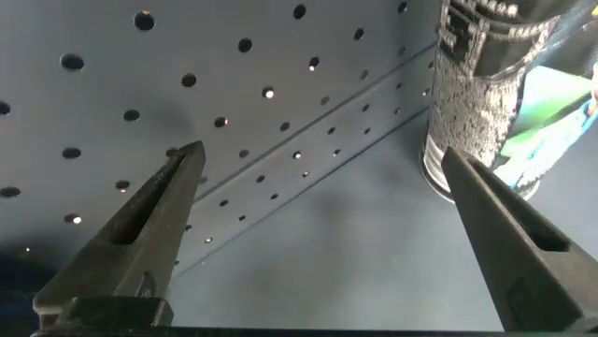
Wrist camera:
> What's the distance from my viewpoint to pixel x=106, y=183?
Seen from the camera, pixel x=106, y=183 lies at a depth of 123mm.
> Of pixel x=168, y=241 and pixel x=277, y=48, which sits deeper in the scene?
Comparing pixel x=168, y=241 with pixel x=277, y=48, the object at greater depth is pixel x=277, y=48.
> Checking: how far is pixel x=380, y=16 from my camera right now?
From where the picture was taken, pixel x=380, y=16 is about 136mm away.
> Work out whether pixel x=523, y=225 or pixel x=260, y=183 is the more distant one.
Comparing how far pixel x=523, y=225 and pixel x=260, y=183 are from the camera, the farther is pixel x=260, y=183.
> Judge whether pixel x=46, y=199 lies more than 54mm away from the camera. Answer yes or no.
Yes
> Measure the straight-line distance from pixel x=260, y=183 to pixel x=380, y=16.
A straight line from pixel x=260, y=183 to pixel x=380, y=16 would be 103mm long.
